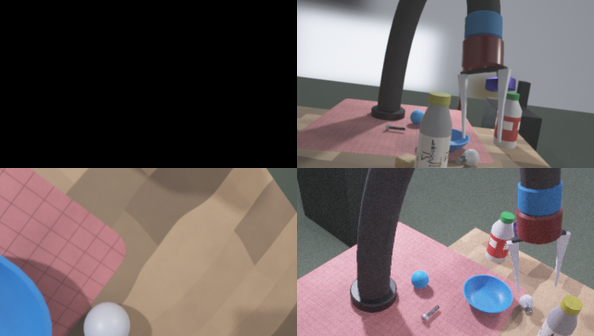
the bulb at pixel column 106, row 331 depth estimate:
4.4 inches
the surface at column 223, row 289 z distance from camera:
6.6 inches
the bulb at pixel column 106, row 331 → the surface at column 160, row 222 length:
3.1 inches
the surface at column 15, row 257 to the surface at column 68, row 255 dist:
1.2 inches
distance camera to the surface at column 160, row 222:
5.4 inches
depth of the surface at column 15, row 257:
4.4 inches
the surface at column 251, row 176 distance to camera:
6.0 inches
